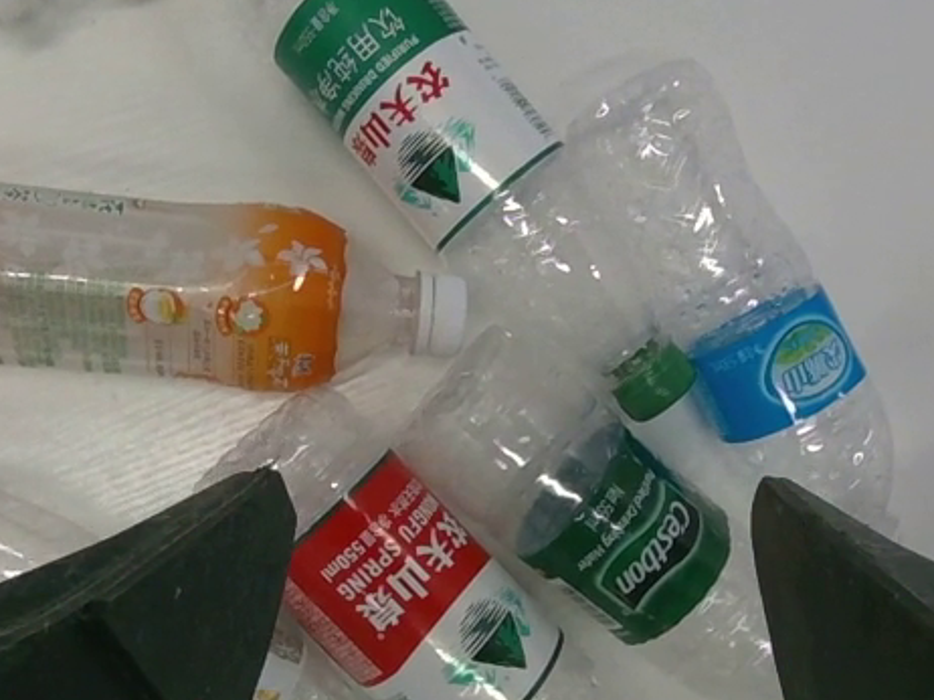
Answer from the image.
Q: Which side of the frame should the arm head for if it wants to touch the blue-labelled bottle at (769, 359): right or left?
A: right
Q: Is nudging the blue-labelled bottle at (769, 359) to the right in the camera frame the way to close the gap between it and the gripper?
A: no
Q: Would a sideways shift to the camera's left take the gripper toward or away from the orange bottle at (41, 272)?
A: toward
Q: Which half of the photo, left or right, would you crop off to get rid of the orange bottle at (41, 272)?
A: left
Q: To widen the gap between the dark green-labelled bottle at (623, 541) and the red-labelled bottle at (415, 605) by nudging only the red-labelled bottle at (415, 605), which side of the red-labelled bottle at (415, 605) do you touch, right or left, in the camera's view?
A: right
